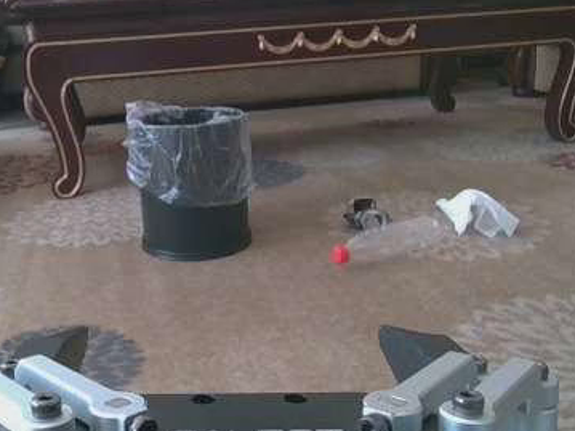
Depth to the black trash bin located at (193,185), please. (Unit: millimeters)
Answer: It's 1134 millimeters away.
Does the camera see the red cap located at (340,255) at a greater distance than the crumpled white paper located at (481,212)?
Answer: No
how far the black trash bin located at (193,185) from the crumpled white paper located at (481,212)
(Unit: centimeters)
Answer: Roughly 57.2 centimeters.
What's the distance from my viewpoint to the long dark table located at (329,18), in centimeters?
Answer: It's 169.3 centimeters away.
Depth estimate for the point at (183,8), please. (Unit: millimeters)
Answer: The camera is 1554 millimeters from the point at (183,8).
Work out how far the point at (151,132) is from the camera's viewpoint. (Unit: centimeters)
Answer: I'd estimate 112.3 centimeters.
